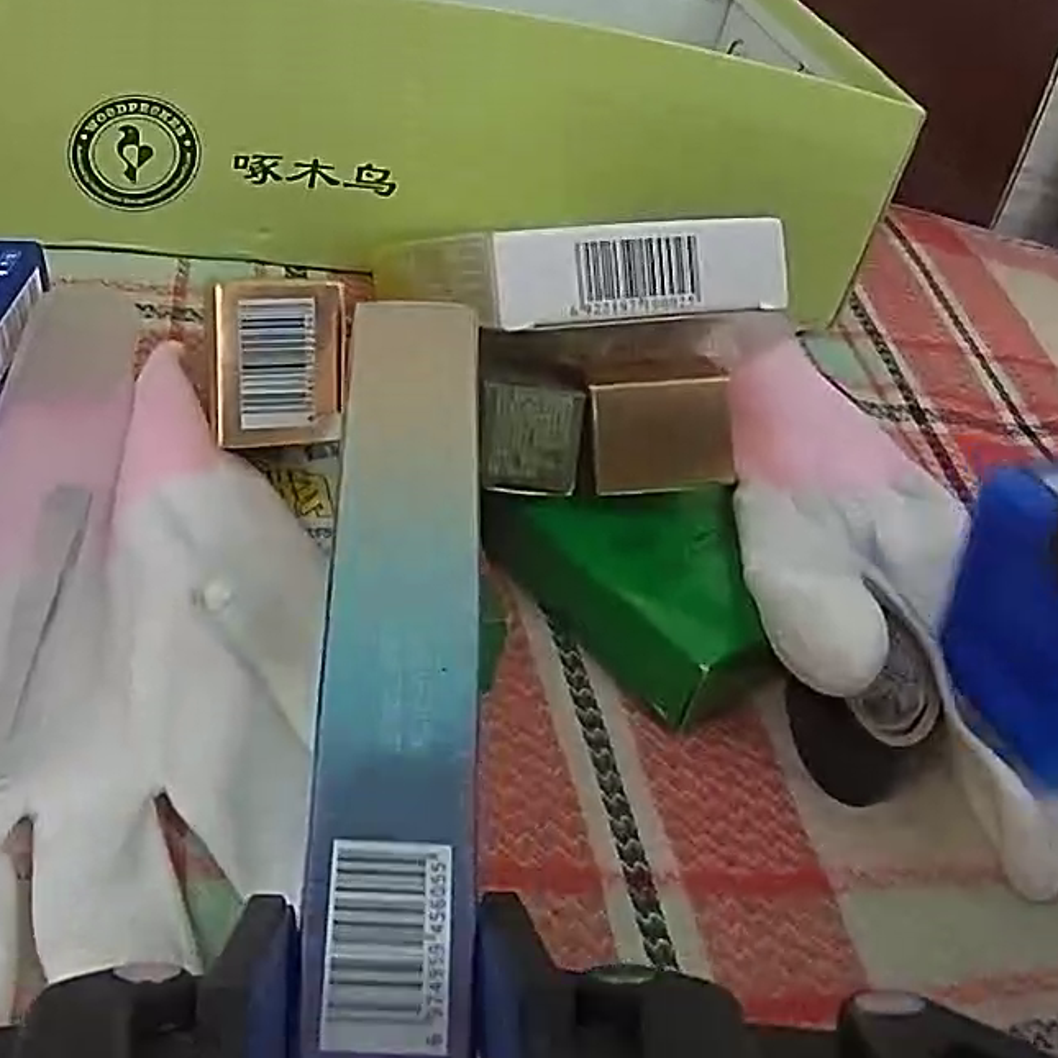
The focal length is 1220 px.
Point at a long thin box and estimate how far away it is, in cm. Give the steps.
Position in the image: (389, 865)
Edges: (319, 716), (476, 724)
Span in pixels = √((476 − 319)² + (724 − 716)²) = 157 px
Real span ≈ 1.9 cm
Depth = focal length × real span / span in pixels = 1220 × 1.9 / 157 = 14.8 cm
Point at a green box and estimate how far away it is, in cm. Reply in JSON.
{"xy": [207, 58], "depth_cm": 29.5}
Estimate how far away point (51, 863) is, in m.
0.19
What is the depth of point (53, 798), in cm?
19.9
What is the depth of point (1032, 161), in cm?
54.1
